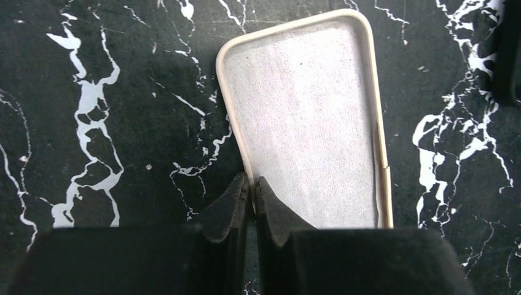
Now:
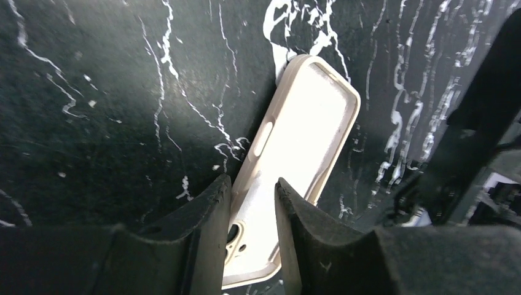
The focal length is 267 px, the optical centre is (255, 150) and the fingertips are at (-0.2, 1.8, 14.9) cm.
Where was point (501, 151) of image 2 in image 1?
out of view
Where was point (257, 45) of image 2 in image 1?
[405, 150]
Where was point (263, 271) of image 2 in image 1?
out of view
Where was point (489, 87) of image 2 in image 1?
out of view
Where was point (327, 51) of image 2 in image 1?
[481, 154]
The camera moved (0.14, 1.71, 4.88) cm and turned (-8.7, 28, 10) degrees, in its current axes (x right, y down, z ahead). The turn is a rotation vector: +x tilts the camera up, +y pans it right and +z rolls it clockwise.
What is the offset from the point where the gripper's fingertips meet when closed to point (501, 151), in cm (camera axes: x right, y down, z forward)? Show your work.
In image 1: out of view, so can't triangulate
Estimated depth ≈ 15.1 cm
Right of the camera ≈ 14.2 cm
Down from the camera ≈ 0.1 cm
Offset = (right, down, depth) - fingertips = (14.2, 0.1, 15.1) - (-0.2, 1.8, 14.9) = (14.4, -1.7, 0.2) cm
If I closed now, would that point be between the fingertips? no
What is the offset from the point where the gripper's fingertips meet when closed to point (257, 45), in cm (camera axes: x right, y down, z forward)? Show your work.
In image 1: (405, 150)
Lens distortion: small
Corrected for the turn = (405, 150) rotated by (8.7, -28, -10) degrees = (257, 99)
Shift in y = 99 - 45 = 54 px
Pixels from centre = 99 - 150 = -51 px
Depth = (focal length × move down - pixels from centre × move ahead) / shift = (267 × 1.71 - (-51) × 4.88) / 54 = (456.57 - (-248.88)) / 54 = 705.45 / 54 = 13.1 cm
Right of the camera = (x - centre x) × depth / focal length = (257 - 255) × 13.1 / 267 = 0.1 cm
Down from the camera = (y - centre y) × depth / focal length = (45 - 150) × 13.1 / 267 = -5.2 cm
Offset = (right, down, depth) - fingertips = (0.1, -5.2, 13.1) - (-0.2, 1.8, 14.9) = (0.3, -7.0, -1.8) cm
If I closed now, would that point be between the fingertips? no
